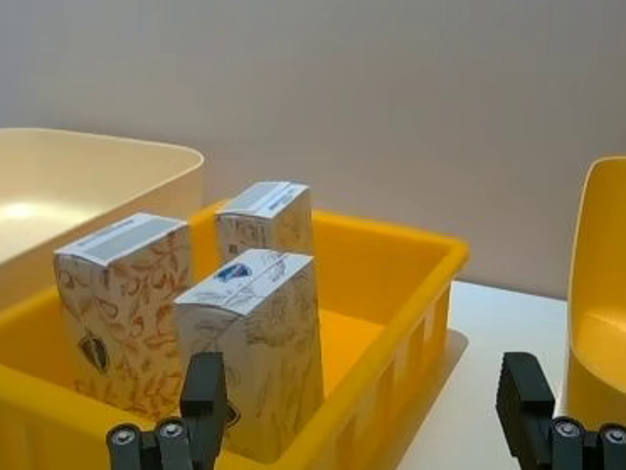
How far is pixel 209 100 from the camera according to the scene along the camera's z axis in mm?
561

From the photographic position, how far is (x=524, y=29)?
443 mm

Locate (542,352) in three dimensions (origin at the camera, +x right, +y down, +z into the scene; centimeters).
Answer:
(14.9, 7.6, 42.4)

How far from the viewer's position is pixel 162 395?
1.126ft

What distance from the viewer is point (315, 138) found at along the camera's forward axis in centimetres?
53.4

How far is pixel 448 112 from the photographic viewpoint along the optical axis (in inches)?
19.00

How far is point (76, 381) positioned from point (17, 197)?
36.4 cm

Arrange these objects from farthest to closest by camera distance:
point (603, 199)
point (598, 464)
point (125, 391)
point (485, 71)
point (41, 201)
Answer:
point (41, 201), point (485, 71), point (603, 199), point (125, 391), point (598, 464)

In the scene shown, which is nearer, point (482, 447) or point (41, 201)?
point (482, 447)

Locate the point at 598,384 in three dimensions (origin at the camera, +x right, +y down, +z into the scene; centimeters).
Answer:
(8.6, 4.5, 19.6)

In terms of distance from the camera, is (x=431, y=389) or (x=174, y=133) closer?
(x=431, y=389)

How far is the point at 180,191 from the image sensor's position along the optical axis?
50.7cm

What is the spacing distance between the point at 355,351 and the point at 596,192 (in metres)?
0.18

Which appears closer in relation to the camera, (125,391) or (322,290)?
(125,391)

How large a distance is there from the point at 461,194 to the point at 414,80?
9.3cm

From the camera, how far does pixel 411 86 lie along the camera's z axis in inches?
19.18

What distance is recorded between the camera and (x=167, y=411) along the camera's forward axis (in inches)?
13.69

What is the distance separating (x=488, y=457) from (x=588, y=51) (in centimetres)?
27.0

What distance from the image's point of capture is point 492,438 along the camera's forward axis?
1.147 ft

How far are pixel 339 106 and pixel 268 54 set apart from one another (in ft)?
0.23

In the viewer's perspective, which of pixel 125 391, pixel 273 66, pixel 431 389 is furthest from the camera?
pixel 273 66

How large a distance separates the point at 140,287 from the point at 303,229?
0.371 ft

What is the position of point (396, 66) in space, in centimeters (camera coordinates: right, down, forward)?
(6.1, -12.4, 48.7)
